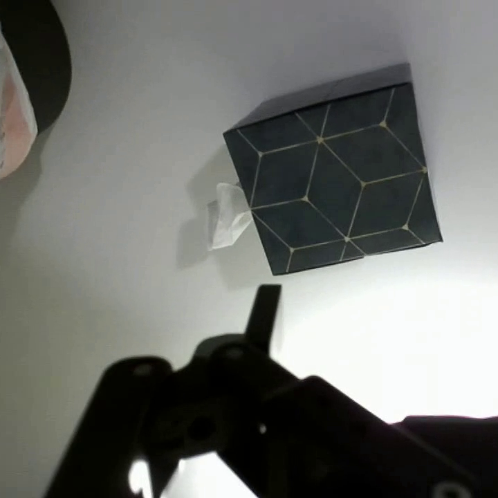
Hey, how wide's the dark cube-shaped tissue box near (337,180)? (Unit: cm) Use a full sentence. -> Edge to edge, the dark cube-shaped tissue box near (337,180) spans 13 cm.
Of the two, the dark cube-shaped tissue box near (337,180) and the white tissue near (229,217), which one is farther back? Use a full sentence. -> Of the dark cube-shaped tissue box near (337,180) and the white tissue near (229,217), the camera is farther from the white tissue.
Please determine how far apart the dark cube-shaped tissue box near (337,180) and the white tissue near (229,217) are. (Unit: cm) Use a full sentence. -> The direct distance between the dark cube-shaped tissue box near (337,180) and the white tissue near (229,217) works out to 18 cm.
